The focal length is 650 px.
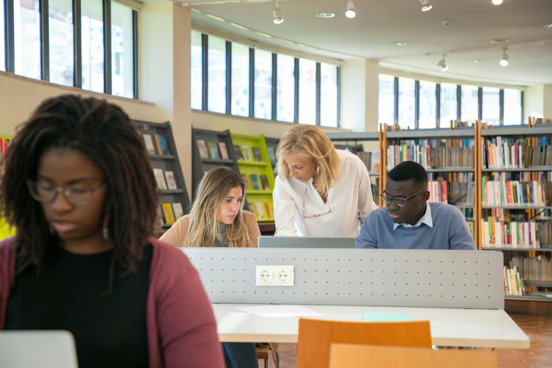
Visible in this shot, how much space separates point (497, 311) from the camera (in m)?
2.46

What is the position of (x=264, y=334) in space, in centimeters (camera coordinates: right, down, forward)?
(-4, 48, 210)

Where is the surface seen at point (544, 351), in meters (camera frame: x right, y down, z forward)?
(1.96, 1.22, 4.77)

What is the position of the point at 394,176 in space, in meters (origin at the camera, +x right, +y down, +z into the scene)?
(0.56, -0.04, 3.06)

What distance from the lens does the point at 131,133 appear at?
1165mm

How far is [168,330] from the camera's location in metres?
1.15

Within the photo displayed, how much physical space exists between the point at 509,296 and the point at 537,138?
5.19 ft

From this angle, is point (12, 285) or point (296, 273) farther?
point (296, 273)

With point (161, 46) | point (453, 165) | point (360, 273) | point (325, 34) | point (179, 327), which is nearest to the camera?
point (179, 327)

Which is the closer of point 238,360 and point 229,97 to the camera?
point 238,360

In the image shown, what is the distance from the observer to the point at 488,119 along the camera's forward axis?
47.1 ft

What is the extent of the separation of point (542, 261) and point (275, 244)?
4.49 m

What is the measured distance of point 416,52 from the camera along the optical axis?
11289mm

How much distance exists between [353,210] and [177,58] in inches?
204

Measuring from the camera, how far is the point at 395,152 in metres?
6.93

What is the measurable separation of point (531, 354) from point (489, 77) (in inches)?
396

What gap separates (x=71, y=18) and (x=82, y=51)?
0.38 m

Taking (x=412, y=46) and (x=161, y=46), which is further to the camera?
(x=412, y=46)

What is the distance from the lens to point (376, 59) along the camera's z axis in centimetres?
1198

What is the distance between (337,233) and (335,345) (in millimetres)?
2035

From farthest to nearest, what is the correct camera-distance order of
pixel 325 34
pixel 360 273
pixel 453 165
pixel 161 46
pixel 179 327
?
pixel 325 34 → pixel 161 46 → pixel 453 165 → pixel 360 273 → pixel 179 327

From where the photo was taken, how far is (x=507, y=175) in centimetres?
657

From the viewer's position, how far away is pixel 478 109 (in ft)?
46.9
